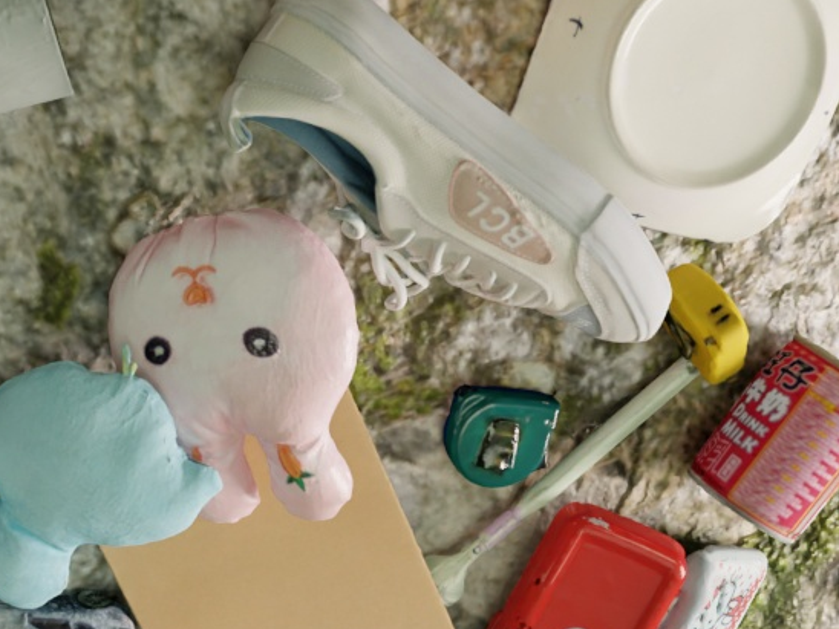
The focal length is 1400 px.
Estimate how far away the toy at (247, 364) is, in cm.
65.9
